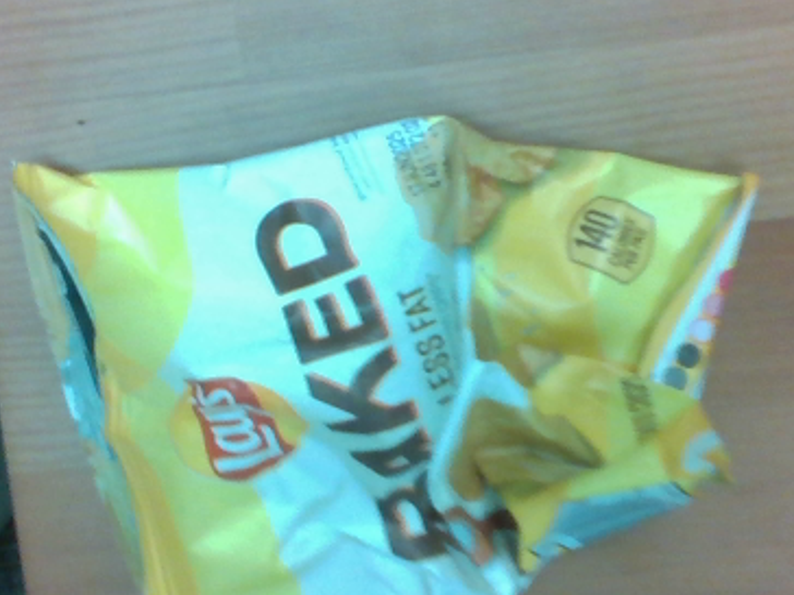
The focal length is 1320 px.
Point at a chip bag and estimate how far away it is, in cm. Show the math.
Pixel: (380, 367)
Endpoints: (79, 426), (707, 353)
Size in the image = √((707 − 79)² + (426 − 353)²) = 632 px
True size ≈ 14.1 cm
Distance = focal length × true size ÷ size in the image = 1320 × 14.1 ÷ 632 = 29.4 cm
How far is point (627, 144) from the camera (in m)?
0.301
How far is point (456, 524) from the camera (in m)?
0.265
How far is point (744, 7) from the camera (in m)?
0.296
